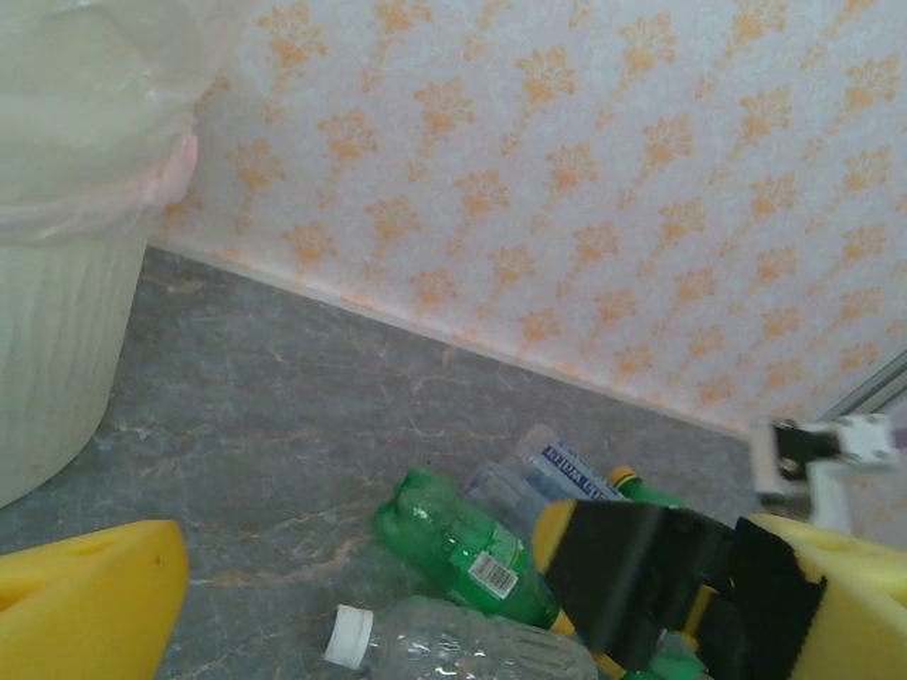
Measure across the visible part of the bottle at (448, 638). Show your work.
Actual span ≈ 14.6 cm
Endpoints: (330, 638), (566, 638)
Apparent span = 566 - 330 = 236 px
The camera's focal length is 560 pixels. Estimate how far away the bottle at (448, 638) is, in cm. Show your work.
Distance from the camera = focal length · actual span / apparent span = 560 · 14.6 / 236 = 34.6 cm
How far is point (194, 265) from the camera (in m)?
0.54
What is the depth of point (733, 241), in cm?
62.5
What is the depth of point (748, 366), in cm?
74.7
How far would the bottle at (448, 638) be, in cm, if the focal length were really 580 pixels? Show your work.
Distance from the camera = focal length · actual span / apparent span = 580 · 14.6 / 236 = 35.9 cm
